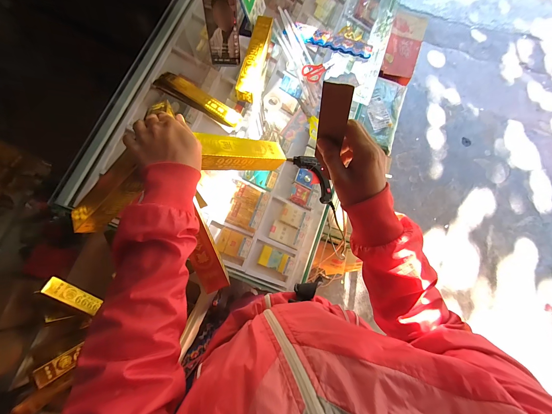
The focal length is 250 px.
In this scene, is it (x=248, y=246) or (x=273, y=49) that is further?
(x=273, y=49)

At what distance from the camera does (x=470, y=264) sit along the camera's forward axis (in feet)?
4.33

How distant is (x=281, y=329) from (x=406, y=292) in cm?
16.4

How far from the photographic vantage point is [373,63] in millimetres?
672

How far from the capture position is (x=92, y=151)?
583 mm

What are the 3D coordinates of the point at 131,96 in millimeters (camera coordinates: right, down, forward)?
(-376, -284, 634)

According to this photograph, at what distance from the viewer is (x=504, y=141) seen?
4.776ft

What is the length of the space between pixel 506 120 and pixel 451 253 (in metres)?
0.89

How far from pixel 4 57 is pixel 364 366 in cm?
242.6

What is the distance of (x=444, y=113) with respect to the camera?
1514 mm

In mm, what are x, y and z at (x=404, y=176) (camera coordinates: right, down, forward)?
(741, -178, 1466)

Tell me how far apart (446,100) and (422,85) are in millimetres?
174

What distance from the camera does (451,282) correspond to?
129.7cm

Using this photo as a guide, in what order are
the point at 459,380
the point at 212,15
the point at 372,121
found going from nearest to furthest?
1. the point at 459,380
2. the point at 212,15
3. the point at 372,121

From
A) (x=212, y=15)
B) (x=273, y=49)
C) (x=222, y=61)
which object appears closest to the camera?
(x=212, y=15)

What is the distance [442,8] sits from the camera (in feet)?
5.94

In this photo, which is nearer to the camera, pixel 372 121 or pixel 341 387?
pixel 341 387

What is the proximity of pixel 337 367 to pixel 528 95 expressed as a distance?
2.17 metres

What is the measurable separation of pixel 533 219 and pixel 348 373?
1.74 meters

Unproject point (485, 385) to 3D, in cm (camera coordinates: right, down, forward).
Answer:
(15.4, 13.2, 18.4)

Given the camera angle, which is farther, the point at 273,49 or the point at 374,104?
the point at 374,104

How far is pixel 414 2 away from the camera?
1.83 metres

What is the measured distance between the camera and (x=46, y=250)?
0.67 m
